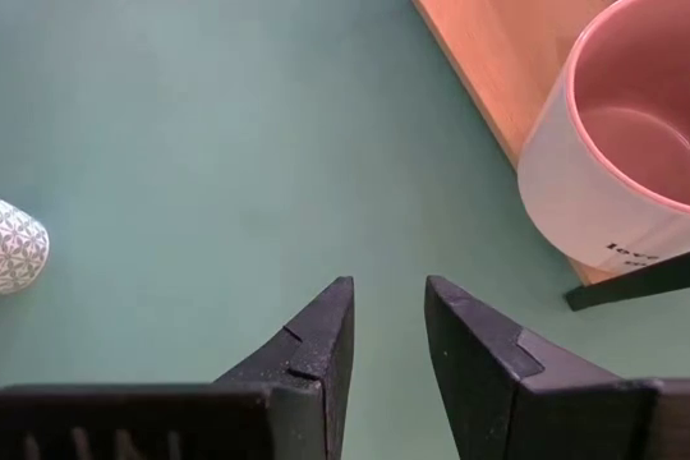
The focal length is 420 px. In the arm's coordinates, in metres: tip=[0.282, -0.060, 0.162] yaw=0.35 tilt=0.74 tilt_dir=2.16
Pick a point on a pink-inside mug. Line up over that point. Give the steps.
Pink-inside mug: at (649, 141)
Going straight down, the gripper lands at: (432, 351)
Gap right in the image ≈ 0.123 m
Gap up in the image ≈ 0.099 m
Image right, in the arm's axes = (cos(yaw), sin(yaw)) = (cos(0.35), sin(0.35)) = (0.939, 0.343)
Image up, in the arm's axes = (-sin(yaw), cos(yaw)) = (-0.343, 0.939)
Move = gap right × image right + gap up × image up = 0.123 × (0.939, 0.343) + 0.099 × (-0.343, 0.939) = (0.082, 0.135) m
New position = tip + move = (0.282, -0.060) + (0.082, 0.135) = (0.364, 0.075) m
Length of the move = √(0.082² + 0.135²) = 0.158 m
Lined up to begin with (within 0.02 m)? 0.158 ≥ 0.02, so no
